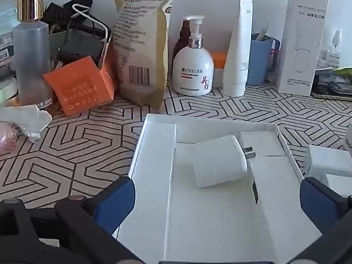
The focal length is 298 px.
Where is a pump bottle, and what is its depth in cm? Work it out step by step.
Pixel: (193, 65)
Opposite edges: (190, 96), (198, 16)
Apparent size = sqrt((198 - 190)^2 + (96 - 16)^2) = 80 px
Real size: about 14.7 cm
Depth = focal length * real size / apparent size = 298 * 14.7 / 80 = 54.8 cm
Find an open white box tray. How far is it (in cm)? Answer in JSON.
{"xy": [151, 152], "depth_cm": 31.3}
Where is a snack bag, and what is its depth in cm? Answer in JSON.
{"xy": [142, 37], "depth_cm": 42.8}
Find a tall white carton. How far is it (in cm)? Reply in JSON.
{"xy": [302, 43], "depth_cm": 57.0}
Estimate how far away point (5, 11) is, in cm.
35.5
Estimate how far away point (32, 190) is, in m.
0.267
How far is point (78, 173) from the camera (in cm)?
30.7
